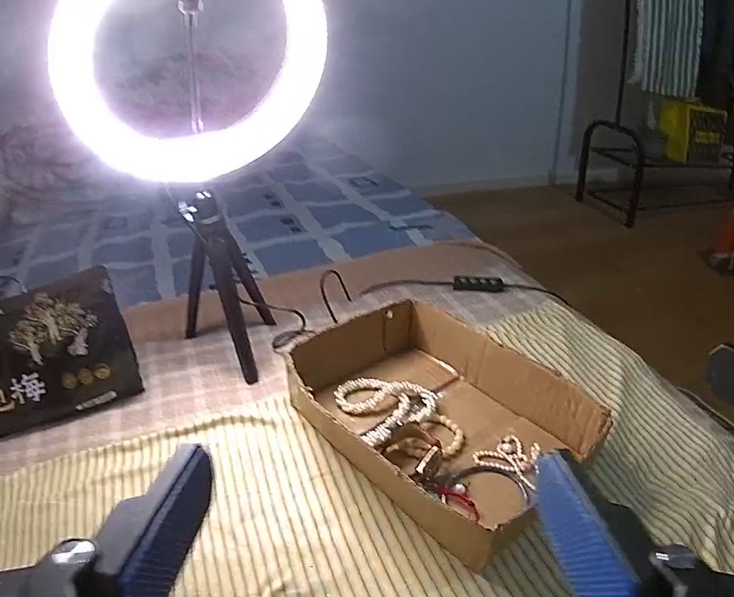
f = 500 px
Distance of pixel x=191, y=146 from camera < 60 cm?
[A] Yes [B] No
A
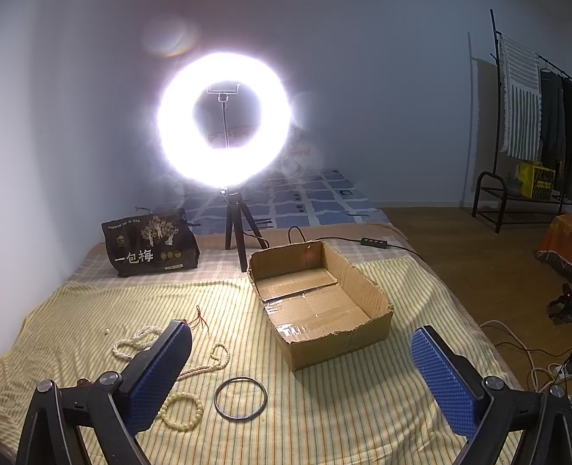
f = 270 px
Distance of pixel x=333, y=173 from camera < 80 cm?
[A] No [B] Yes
A
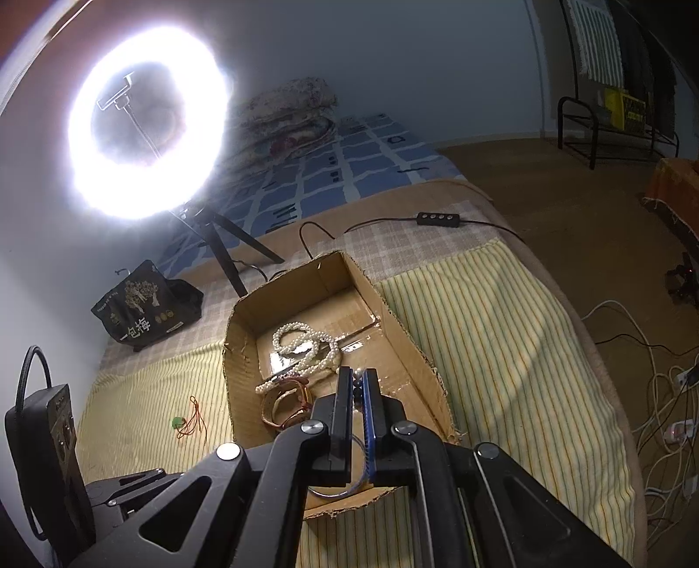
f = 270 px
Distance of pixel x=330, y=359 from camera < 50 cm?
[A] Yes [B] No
A
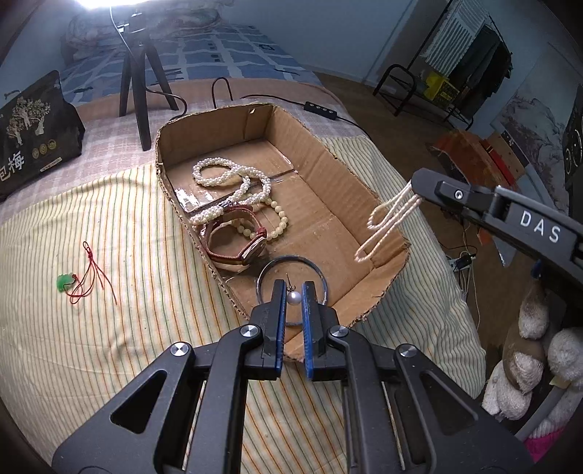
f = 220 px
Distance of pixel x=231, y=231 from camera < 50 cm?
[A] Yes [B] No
A
